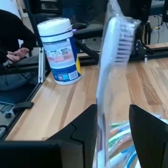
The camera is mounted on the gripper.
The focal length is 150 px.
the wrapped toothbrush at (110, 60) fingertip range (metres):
0.04
